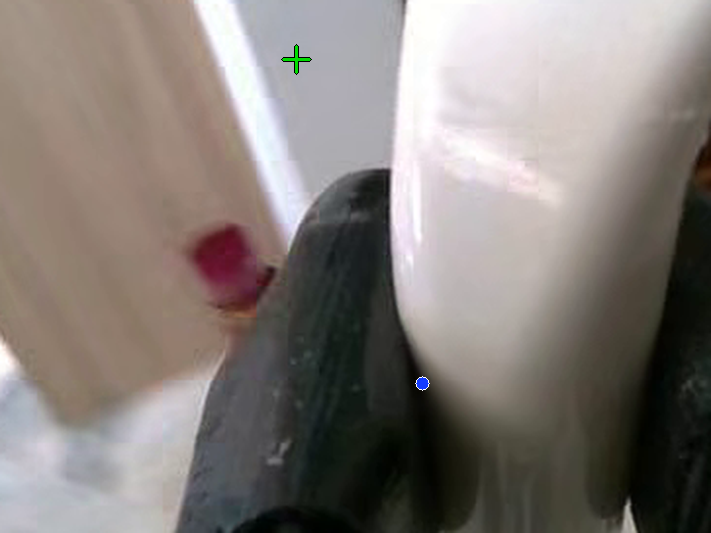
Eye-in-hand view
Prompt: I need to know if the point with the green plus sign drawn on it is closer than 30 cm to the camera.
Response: No.

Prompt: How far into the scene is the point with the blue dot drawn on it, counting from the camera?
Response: Approximately 6.5 cm.

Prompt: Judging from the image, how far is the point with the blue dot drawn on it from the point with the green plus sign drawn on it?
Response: Approximately 70.5 cm.

